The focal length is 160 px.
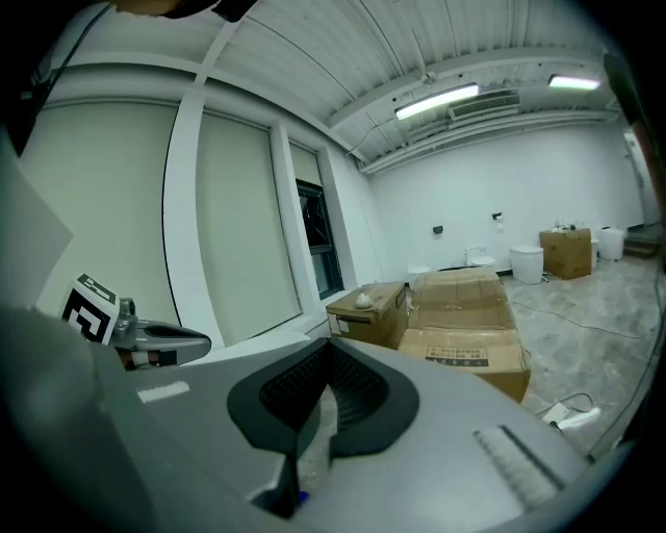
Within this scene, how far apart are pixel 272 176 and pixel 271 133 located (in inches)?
22.89

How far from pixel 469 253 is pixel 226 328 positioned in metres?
3.200

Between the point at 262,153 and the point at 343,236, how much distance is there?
1.357 metres

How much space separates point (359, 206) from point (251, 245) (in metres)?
1.814

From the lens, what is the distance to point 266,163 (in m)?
1.395

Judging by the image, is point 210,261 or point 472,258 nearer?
point 210,261

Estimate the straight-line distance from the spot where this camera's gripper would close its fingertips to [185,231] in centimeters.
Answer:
107.1

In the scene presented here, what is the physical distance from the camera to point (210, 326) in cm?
76.0

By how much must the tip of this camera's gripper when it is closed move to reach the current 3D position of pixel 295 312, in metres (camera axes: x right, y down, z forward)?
(-0.339, 0.415, 1.327)

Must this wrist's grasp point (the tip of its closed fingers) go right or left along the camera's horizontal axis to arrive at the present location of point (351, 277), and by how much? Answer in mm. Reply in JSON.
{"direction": "right", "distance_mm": 265}

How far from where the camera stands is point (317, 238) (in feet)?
7.020

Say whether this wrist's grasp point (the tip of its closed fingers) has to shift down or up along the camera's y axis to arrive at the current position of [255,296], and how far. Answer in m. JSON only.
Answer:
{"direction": "down", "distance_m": 0.208}

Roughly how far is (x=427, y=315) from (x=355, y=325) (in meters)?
0.471

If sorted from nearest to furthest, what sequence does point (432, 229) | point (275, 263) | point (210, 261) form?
point (210, 261)
point (275, 263)
point (432, 229)

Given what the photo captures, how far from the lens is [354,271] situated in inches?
79.34

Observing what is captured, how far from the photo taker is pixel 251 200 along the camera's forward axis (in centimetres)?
124.3

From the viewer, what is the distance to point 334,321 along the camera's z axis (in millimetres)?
1156

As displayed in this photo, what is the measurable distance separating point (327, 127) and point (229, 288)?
7.333ft

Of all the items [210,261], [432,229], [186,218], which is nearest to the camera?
[186,218]

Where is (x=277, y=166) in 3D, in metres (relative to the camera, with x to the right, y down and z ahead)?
(-0.554, -0.995, 1.416)

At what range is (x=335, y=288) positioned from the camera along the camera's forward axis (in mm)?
2179

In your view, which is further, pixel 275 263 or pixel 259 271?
pixel 275 263

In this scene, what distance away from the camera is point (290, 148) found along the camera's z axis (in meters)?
1.705

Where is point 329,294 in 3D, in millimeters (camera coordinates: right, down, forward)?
(-30, 401, 2035)

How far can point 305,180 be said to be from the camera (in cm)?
184.5

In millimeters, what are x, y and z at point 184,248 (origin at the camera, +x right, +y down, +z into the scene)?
(-841, -87, 708)
